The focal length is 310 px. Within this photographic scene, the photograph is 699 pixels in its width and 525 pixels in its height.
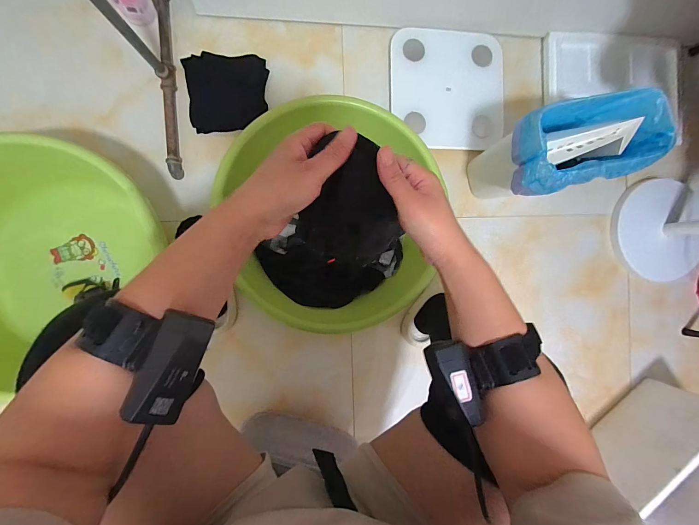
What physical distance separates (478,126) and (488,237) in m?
0.28

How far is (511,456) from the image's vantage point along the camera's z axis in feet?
0.85

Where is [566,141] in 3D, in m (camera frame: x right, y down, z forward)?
(0.420, -0.233, 0.591)

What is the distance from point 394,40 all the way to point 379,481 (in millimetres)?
898

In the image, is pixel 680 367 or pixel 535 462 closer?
pixel 535 462

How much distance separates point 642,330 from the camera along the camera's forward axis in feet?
3.05

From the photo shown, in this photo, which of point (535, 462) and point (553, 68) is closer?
point (535, 462)

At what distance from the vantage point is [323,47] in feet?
2.44

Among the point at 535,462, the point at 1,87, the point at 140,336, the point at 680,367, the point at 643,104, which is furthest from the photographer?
the point at 680,367

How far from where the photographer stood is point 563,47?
30.90 inches

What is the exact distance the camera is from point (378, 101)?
2.511 ft

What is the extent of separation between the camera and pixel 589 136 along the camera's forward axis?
58.1 centimetres

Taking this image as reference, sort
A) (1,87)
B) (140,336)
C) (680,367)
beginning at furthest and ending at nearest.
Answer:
(680,367)
(1,87)
(140,336)

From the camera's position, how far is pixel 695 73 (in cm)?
90.4

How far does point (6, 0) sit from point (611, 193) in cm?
151.0

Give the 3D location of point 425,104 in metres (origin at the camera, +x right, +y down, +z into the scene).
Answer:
(0.192, -0.401, 0.776)

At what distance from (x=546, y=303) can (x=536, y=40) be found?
700mm

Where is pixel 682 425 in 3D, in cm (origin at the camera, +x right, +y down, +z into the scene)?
(79.1, 38.7, 72.6)

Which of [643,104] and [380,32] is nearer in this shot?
[643,104]

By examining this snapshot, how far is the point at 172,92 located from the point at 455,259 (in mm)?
743

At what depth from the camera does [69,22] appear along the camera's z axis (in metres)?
0.67

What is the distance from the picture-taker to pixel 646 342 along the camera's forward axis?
0.93 m

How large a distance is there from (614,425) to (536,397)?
865 mm
